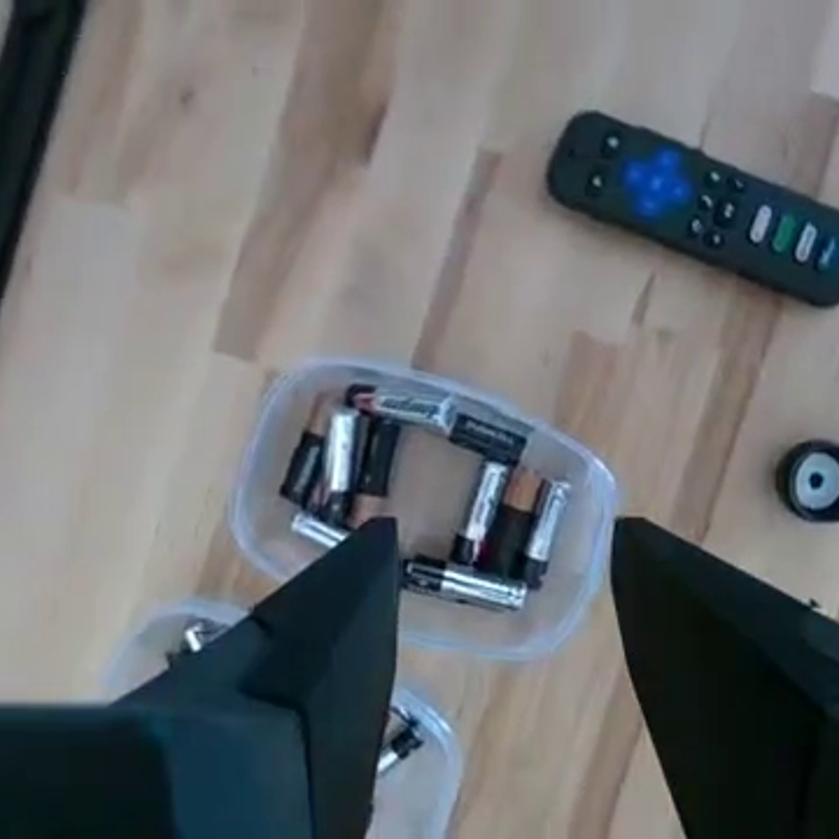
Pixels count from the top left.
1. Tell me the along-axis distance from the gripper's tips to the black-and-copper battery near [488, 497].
21.5 centimetres
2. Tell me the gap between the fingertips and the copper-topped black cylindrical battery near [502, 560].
24.0 centimetres
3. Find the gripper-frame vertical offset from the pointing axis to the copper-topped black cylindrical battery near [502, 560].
down: 12.0 centimetres
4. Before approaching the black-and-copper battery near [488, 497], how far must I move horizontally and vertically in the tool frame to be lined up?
right: 0.9 centimetres and down: 9.2 centimetres
